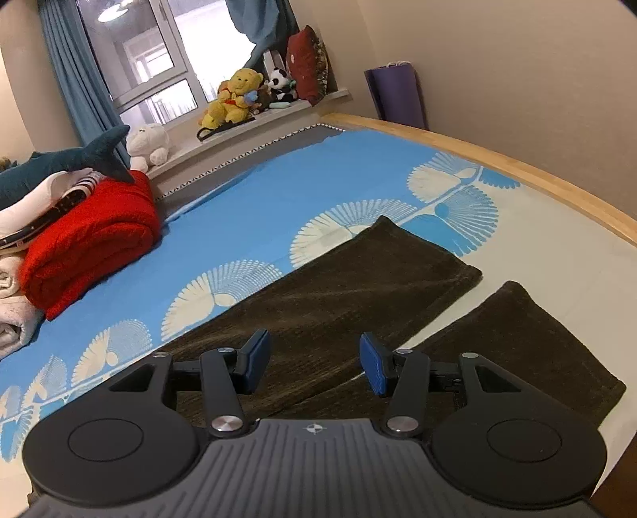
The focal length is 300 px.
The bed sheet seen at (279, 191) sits 90 cm from the camera.
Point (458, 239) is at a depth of 51 cm.
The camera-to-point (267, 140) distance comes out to 136 cm.
